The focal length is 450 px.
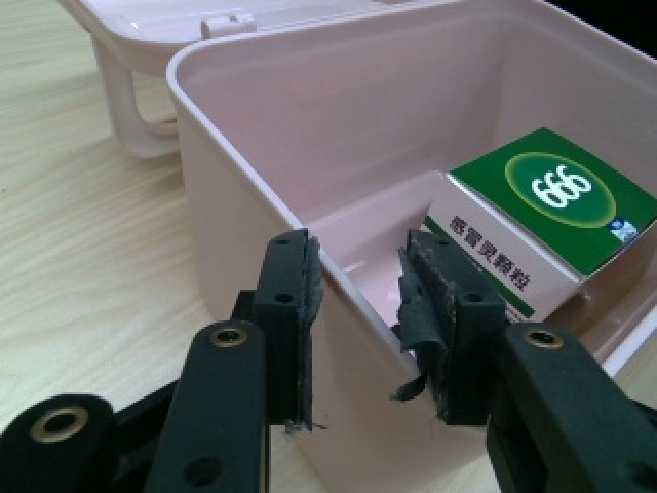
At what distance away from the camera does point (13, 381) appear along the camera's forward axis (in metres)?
0.19

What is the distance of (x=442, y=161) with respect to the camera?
1.003 ft

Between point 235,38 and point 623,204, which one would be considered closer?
point 235,38

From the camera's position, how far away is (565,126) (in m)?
0.25

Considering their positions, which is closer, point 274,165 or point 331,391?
point 331,391

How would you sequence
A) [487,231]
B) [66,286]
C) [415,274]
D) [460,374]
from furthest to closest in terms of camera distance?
[66,286]
[487,231]
[415,274]
[460,374]

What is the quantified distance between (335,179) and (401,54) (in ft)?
0.25

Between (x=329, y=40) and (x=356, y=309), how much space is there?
143 millimetres

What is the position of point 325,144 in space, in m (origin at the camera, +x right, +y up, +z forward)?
(-0.002, 0.053, 0.232)

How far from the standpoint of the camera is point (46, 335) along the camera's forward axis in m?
0.20

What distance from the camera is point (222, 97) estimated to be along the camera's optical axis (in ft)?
0.56

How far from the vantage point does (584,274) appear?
0.18m

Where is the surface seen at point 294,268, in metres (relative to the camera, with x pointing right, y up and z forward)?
(-0.006, -0.004, 0.082)

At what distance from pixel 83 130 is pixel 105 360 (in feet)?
0.57

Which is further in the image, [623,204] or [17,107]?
[17,107]

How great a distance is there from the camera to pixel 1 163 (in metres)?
0.27

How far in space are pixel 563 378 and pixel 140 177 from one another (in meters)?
0.27

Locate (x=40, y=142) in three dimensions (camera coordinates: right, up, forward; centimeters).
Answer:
(-18.8, 6.8, 28.4)

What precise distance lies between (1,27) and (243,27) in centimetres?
32.3

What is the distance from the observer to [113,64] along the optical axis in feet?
0.72

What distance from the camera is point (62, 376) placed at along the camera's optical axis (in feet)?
0.64

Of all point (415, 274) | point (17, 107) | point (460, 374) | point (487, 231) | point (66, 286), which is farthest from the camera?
point (17, 107)

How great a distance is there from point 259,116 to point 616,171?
182 mm
